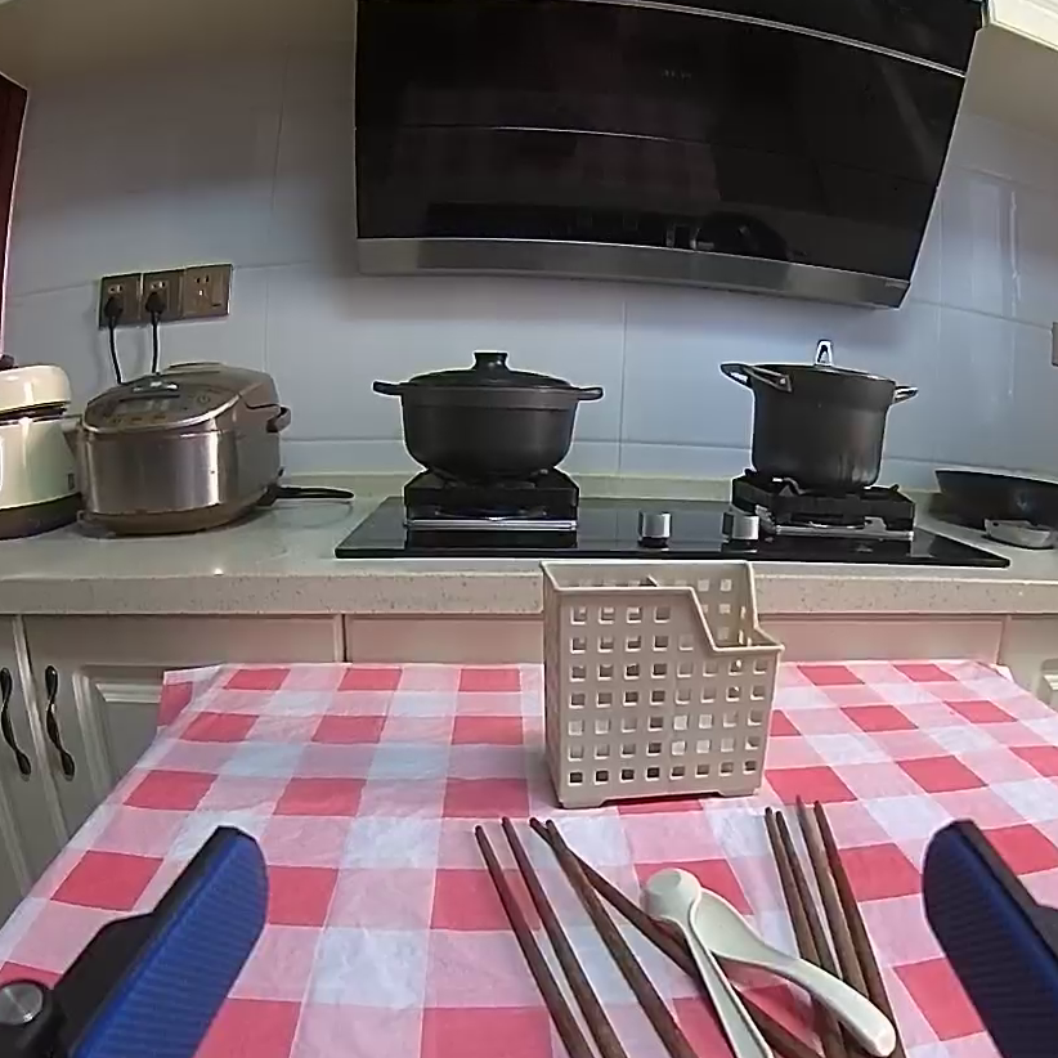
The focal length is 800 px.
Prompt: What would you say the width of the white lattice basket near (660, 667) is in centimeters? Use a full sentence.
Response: The width across the white lattice basket near (660, 667) works out to 14.9 cm.

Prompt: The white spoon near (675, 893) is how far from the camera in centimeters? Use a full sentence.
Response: The white spoon near (675, 893) is at a depth of 38.0 cm.

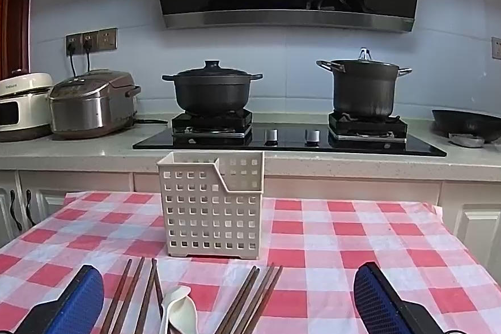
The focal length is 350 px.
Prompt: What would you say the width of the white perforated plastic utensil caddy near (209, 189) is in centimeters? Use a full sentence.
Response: The width across the white perforated plastic utensil caddy near (209, 189) works out to 14.2 cm.

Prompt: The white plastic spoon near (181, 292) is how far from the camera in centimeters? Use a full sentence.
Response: The white plastic spoon near (181, 292) is at a depth of 39.8 cm.

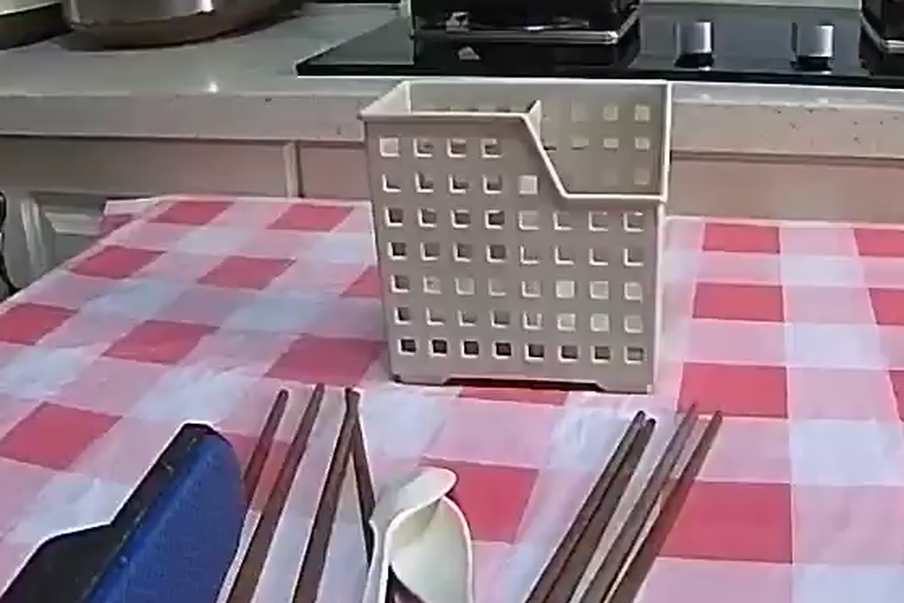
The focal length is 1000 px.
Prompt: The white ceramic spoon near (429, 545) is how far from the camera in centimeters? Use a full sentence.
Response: The white ceramic spoon near (429, 545) is at a depth of 36.7 cm.

